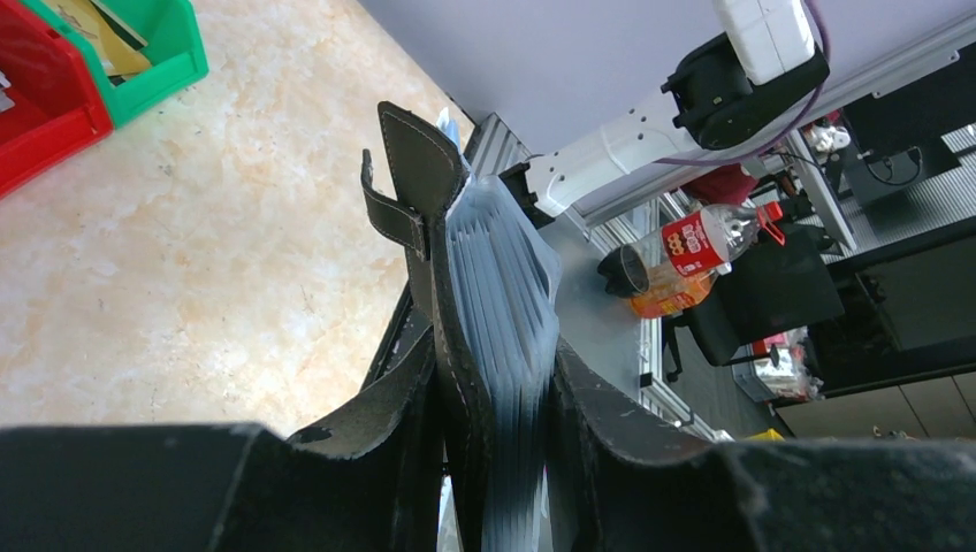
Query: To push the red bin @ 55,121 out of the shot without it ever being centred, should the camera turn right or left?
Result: right
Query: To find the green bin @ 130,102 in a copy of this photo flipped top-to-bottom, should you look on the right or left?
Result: left
